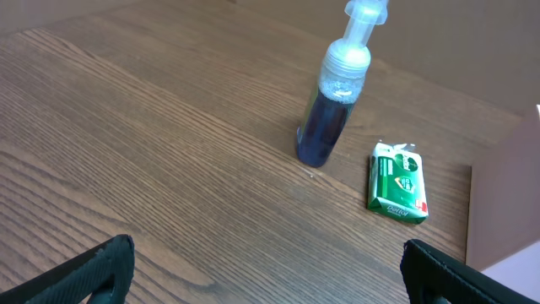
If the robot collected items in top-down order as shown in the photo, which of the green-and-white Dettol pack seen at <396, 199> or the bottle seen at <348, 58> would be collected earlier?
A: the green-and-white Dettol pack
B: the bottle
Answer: B
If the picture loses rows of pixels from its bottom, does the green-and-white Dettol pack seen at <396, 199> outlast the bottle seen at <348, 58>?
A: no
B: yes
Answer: A
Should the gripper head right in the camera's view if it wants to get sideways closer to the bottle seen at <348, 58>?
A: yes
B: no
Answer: A
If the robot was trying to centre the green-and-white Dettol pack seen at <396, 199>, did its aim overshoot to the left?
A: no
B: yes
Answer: B
